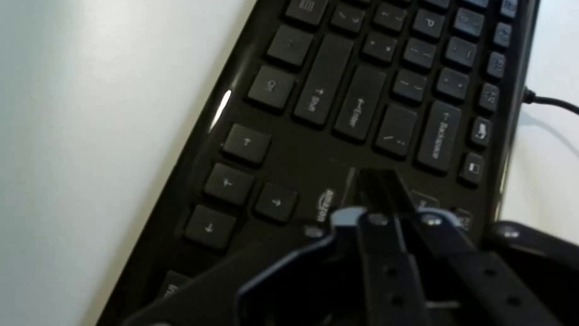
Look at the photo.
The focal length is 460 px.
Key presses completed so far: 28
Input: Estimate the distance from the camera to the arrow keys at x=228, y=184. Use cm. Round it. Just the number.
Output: 19
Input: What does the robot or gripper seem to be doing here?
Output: It seems to be reaching over a computer keyboard, perhaps to press a key or pick it up.
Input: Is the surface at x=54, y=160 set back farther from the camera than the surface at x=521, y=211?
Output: No
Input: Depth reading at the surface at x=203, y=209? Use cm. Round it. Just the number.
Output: 18
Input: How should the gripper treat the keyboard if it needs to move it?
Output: Hold it gently by its edges and avoid tugging on the attached cable.
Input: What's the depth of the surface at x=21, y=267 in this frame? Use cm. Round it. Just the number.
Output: 18
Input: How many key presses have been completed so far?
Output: 28 key presses
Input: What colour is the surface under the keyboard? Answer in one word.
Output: White
